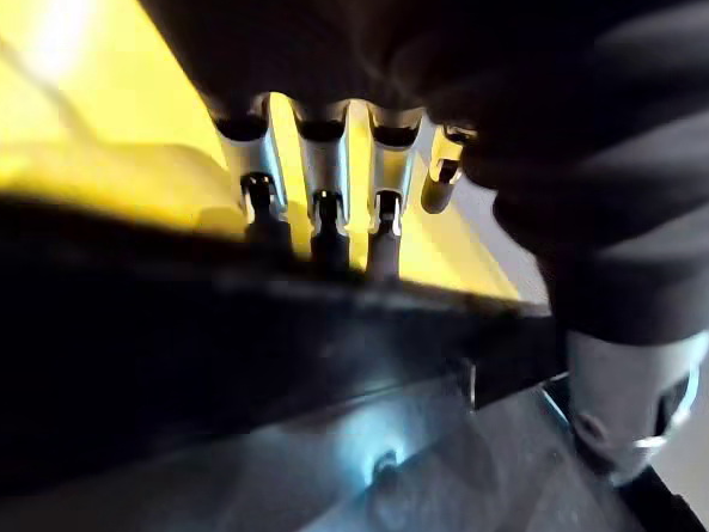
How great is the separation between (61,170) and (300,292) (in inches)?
2.81

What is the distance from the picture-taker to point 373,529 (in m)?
0.086

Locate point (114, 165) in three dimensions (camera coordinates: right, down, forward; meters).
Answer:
(-0.070, -0.029, 0.116)

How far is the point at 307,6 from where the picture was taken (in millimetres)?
52

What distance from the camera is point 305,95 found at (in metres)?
0.075

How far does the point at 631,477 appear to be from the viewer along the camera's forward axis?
0.079 metres

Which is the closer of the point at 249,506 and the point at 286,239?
the point at 249,506

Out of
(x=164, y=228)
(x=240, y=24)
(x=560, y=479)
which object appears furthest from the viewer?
(x=560, y=479)

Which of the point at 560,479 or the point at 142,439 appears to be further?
the point at 560,479

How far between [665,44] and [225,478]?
0.089 meters

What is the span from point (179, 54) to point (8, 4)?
0.089 meters

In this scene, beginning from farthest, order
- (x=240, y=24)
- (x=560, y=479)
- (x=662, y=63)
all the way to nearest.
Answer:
(x=560, y=479)
(x=240, y=24)
(x=662, y=63)

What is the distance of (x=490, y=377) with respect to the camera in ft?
0.390

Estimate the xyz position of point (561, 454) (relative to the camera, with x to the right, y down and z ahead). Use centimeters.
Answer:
(10.1, 9.2, 17.4)

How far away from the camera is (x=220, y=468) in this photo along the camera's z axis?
7.3 cm

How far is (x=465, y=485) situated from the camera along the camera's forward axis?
115 millimetres

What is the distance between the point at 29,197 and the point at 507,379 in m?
0.142

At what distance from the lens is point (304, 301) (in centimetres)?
10.7

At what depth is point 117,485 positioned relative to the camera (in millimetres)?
62

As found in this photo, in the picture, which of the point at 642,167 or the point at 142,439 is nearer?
the point at 642,167

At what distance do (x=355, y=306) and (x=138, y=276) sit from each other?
0.193 ft

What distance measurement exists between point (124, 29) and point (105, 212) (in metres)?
0.078

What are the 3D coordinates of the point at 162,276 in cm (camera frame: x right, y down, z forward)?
(-3.9, 0.2, 7.8)
